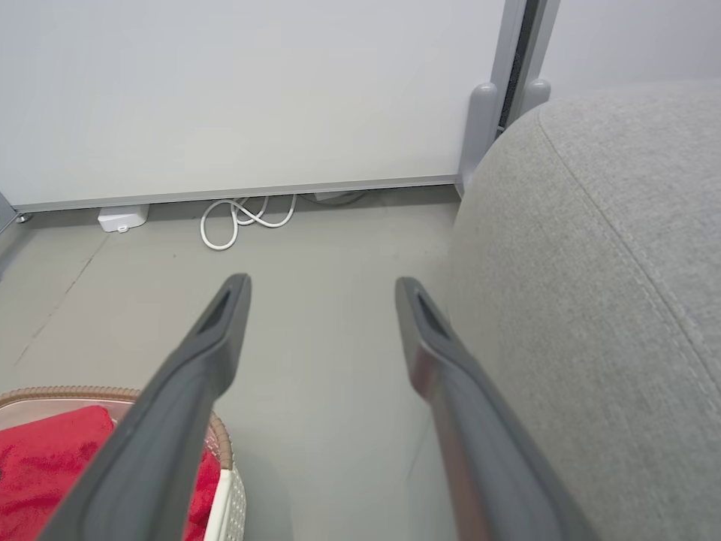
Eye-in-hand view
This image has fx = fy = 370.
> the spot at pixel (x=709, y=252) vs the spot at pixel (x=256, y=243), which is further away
The spot at pixel (x=256, y=243)
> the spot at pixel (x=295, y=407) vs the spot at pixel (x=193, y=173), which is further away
The spot at pixel (x=193, y=173)
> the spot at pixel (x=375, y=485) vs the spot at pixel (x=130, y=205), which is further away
The spot at pixel (x=130, y=205)
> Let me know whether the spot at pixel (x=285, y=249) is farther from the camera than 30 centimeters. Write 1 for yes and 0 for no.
1
